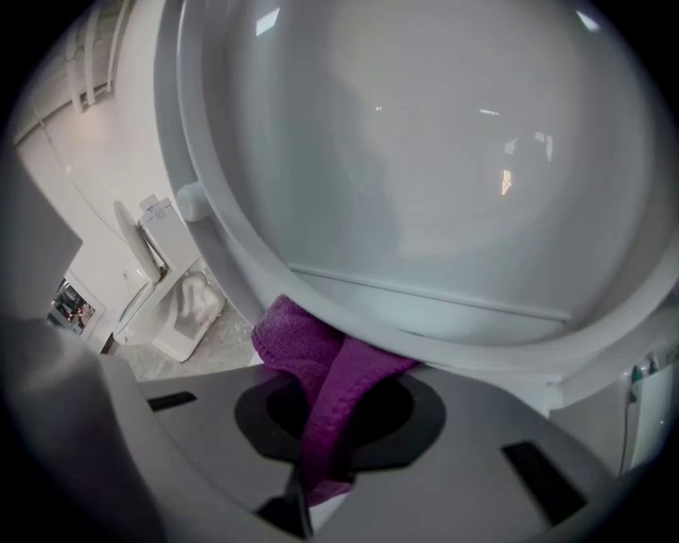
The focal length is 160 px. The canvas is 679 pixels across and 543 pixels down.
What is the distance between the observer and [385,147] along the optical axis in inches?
3.37

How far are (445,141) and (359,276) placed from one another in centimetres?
12.8

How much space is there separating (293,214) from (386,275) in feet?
0.35

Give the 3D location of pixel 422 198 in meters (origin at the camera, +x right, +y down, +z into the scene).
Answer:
(0.052, -0.049, 0.095)

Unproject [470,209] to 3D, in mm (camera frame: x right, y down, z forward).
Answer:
(82, -41, 84)

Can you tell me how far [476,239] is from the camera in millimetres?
92

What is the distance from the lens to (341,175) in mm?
109

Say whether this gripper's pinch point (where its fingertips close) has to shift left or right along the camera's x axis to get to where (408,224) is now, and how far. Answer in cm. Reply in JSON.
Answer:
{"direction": "right", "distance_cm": 5.4}

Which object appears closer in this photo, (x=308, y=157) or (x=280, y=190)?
(x=308, y=157)

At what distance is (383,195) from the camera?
0.10 meters

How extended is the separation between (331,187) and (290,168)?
0.04 m

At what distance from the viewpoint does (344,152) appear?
97 mm

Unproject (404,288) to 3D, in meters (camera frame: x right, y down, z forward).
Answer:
(0.056, 0.015, 0.143)

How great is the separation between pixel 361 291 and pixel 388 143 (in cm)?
12.7

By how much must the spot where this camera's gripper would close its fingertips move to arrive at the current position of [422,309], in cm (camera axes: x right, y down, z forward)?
(7.8, -2.0, 2.8)

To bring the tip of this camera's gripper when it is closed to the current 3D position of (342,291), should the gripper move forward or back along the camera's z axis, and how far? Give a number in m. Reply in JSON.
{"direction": "forward", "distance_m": 0.060}

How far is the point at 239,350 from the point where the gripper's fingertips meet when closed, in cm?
84.8

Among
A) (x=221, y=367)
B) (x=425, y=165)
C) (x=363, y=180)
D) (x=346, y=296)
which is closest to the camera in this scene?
(x=425, y=165)

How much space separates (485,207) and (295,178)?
0.14m

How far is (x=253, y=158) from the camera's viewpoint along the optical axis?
0.406 feet

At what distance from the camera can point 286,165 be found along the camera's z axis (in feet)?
0.39

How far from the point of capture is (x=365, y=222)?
12.3cm

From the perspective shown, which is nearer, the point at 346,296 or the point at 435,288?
the point at 435,288

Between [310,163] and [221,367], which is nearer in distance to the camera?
[310,163]

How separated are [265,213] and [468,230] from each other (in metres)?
0.19

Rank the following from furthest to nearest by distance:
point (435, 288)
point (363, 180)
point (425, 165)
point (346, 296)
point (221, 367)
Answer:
point (221, 367)
point (346, 296)
point (435, 288)
point (363, 180)
point (425, 165)

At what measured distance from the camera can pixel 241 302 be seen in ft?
0.58
